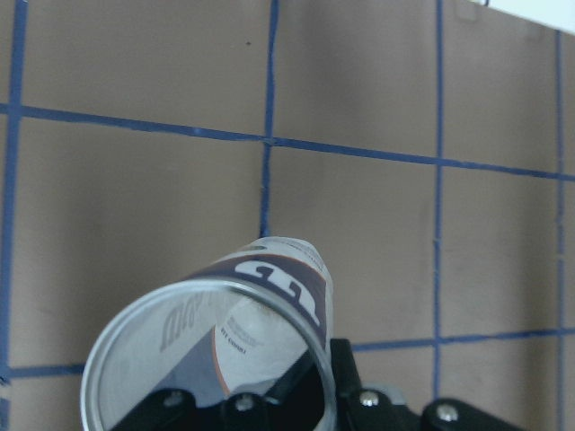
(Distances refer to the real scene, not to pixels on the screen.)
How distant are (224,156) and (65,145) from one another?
0.503ft

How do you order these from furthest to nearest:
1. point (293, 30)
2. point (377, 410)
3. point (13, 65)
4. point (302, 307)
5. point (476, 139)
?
point (476, 139)
point (293, 30)
point (13, 65)
point (302, 307)
point (377, 410)

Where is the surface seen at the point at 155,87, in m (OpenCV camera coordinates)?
(-0.139, -0.131, 0.427)

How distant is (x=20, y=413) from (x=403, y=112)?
530mm

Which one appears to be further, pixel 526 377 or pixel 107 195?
pixel 526 377

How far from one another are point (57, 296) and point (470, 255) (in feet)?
1.65

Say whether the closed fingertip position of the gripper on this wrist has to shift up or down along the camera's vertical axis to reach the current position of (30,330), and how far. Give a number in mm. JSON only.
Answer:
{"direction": "down", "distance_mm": 49}

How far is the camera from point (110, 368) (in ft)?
0.54

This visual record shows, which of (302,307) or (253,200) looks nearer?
(302,307)

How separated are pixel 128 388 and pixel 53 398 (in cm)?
28.8

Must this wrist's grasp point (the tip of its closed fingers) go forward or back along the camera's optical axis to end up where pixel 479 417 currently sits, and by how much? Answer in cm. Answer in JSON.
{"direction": "back", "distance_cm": 5.8}

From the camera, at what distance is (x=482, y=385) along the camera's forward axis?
57.8 cm

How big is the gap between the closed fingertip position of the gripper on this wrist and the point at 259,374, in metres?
0.07

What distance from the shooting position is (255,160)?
0.47m

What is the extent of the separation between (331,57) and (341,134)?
0.09 metres

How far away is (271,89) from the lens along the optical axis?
47.3 cm

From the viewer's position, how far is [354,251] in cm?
50.8

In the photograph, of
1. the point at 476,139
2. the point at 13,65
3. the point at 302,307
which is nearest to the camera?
the point at 302,307

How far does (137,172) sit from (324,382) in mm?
344

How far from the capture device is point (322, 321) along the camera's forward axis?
0.538ft

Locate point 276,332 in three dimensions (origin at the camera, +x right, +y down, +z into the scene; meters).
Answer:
(-0.009, 0.072, 0.253)

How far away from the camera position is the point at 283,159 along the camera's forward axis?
0.48 m

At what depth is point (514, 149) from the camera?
0.61m

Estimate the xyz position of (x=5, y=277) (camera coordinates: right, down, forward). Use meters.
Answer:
(-0.260, 0.058, 0.377)

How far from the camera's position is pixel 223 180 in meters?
0.45

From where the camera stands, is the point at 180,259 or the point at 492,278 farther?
the point at 492,278

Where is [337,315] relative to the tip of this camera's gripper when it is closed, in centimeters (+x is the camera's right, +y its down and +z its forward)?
(4.3, 6.3, 33.8)
